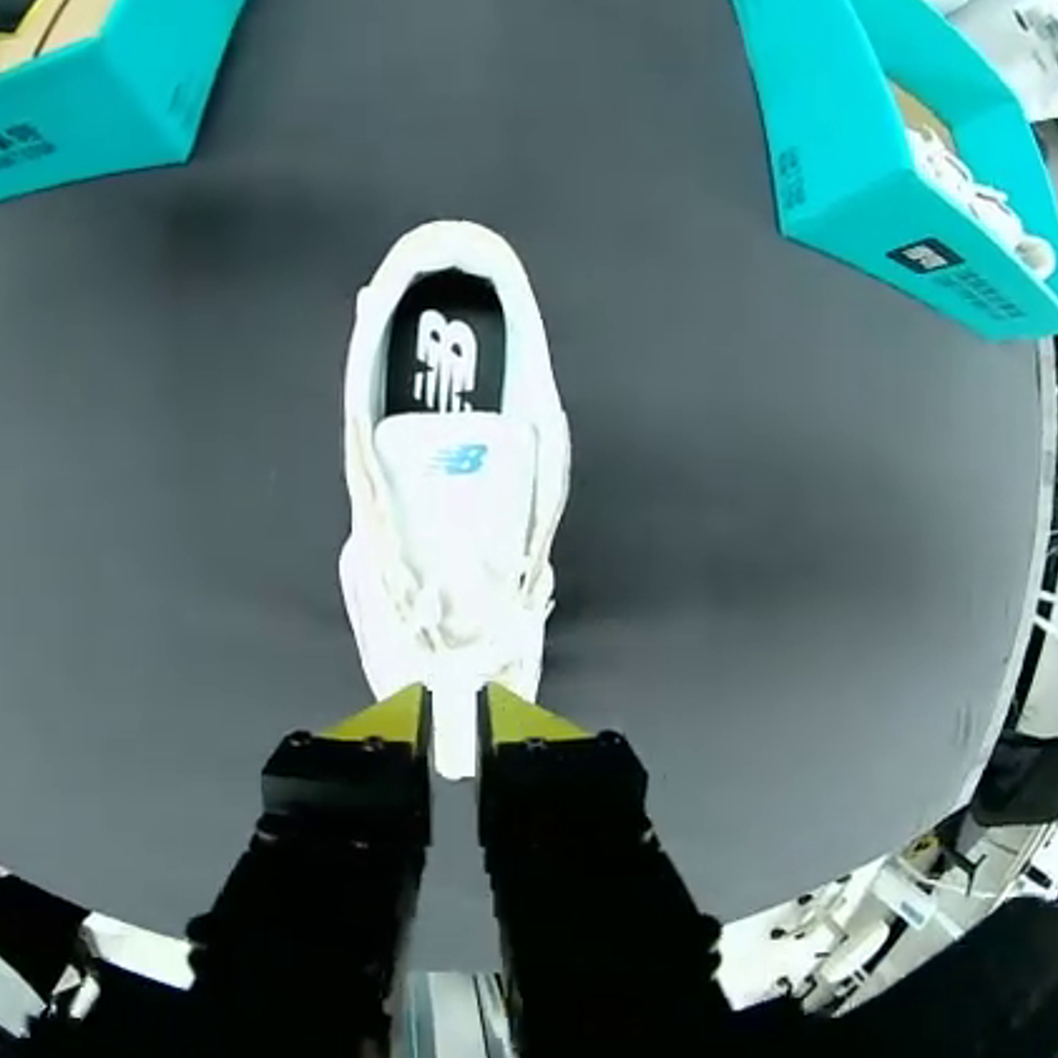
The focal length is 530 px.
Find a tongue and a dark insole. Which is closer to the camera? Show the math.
Tongue: pixel (458, 468), depth ≈ 20.7 cm
Dark insole: pixel (448, 330), depth ≈ 25.2 cm
Compare the depths: 20.7 < 25.2
Answer: tongue
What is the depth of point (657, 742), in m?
0.334
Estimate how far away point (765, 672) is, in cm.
33.9
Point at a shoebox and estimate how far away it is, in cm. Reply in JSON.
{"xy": [865, 209], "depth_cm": 23.2}
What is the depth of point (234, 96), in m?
0.264
